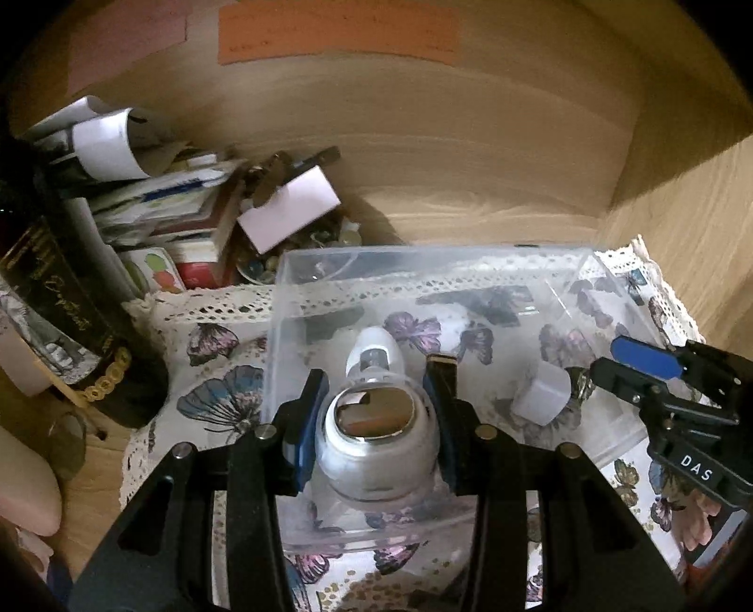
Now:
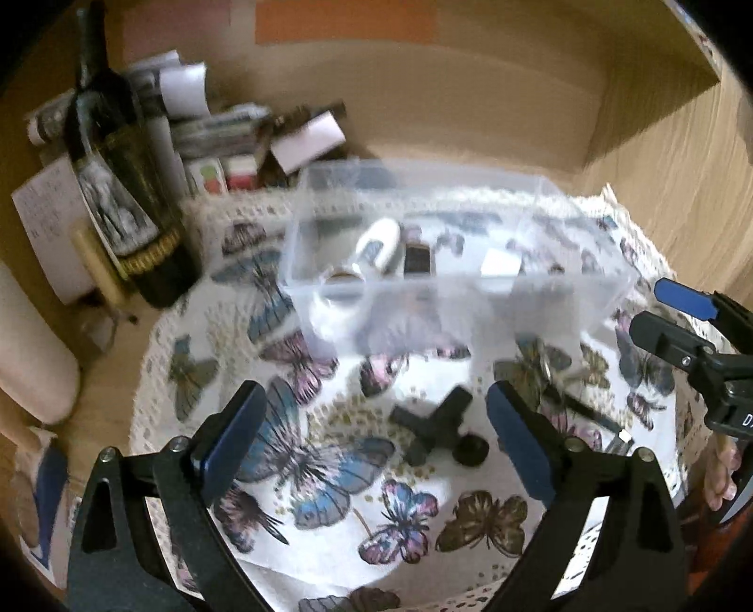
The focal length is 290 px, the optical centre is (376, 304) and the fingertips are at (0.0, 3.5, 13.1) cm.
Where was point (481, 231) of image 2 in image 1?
[511, 318]
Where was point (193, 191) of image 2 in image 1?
[142, 286]
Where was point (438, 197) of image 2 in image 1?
[458, 272]
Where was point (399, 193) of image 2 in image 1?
[411, 274]
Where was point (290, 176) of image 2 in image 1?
[267, 256]
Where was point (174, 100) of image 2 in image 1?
[96, 164]
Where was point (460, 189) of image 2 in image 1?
[484, 260]
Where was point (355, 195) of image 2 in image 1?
[354, 283]
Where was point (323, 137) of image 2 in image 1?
[309, 202]
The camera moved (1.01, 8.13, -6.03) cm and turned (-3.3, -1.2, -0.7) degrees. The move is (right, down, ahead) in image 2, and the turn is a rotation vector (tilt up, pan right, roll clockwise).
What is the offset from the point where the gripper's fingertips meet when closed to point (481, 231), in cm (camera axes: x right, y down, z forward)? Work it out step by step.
In image 1: (511, 318)
Lens distortion: too large to triangulate
Estimated depth ≈ 30.0 cm
Right of the camera ≈ 11.7 cm
Down from the camera ≈ -8.0 cm
Offset = (right, down, depth) - fingertips = (11.7, -8.0, 30.0) - (0.0, 3.5, 13.1) = (11.7, -11.5, 16.9) cm
Between the fingers? no
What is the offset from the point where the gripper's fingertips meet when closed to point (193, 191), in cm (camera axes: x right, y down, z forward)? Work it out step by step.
In image 1: (142, 286)
Lens distortion: too large to triangulate
Estimated depth ≈ 21.3 cm
Right of the camera ≈ -16.9 cm
Down from the camera ≈ -10.3 cm
Offset = (right, down, depth) - fingertips = (-16.9, -10.3, 21.3) - (0.0, 3.5, 13.1) = (-16.9, -13.8, 8.2) cm
Between the fingers? no
